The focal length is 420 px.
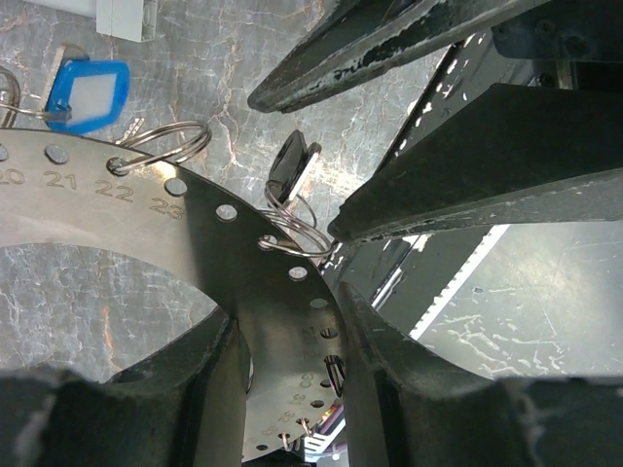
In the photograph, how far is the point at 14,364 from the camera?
43.4 cm

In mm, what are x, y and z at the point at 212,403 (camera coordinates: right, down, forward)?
(-15, 26, 64)

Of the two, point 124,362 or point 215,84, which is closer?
point 215,84

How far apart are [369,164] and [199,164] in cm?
14.0

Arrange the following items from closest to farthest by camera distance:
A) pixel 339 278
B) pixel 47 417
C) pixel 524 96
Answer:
1. pixel 47 417
2. pixel 524 96
3. pixel 339 278

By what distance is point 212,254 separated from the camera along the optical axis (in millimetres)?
92

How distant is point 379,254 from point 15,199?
0.33 meters

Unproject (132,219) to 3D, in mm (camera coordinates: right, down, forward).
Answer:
(-37, -3, 86)

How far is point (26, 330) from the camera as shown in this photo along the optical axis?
1.357 feet

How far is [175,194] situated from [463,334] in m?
0.41

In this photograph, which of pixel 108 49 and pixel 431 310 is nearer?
pixel 108 49

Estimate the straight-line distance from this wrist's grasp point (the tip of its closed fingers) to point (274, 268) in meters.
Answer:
0.05

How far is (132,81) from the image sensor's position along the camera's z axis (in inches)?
12.17

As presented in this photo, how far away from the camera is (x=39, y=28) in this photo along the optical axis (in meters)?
0.29

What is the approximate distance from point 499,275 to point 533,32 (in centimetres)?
32.2

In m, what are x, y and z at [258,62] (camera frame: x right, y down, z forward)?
(-0.039, -0.126, 0.309)

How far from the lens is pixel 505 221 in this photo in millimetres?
112

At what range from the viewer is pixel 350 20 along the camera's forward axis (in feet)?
0.32

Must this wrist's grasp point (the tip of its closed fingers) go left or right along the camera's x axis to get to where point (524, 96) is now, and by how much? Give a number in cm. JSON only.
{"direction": "right", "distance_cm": 6.4}

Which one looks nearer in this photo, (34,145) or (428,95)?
(34,145)

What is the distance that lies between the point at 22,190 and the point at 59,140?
0.01 meters

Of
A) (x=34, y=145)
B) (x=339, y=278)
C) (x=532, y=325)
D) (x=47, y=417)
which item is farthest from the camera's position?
(x=532, y=325)

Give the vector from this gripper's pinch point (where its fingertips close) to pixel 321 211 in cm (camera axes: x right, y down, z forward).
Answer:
(1.5, -3.8, 21.8)

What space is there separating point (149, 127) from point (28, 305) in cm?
22.5

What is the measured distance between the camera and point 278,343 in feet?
0.36

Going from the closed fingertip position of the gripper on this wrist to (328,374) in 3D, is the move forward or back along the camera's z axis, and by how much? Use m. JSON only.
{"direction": "back", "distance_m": 0.029}

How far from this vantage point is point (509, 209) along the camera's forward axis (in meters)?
0.11
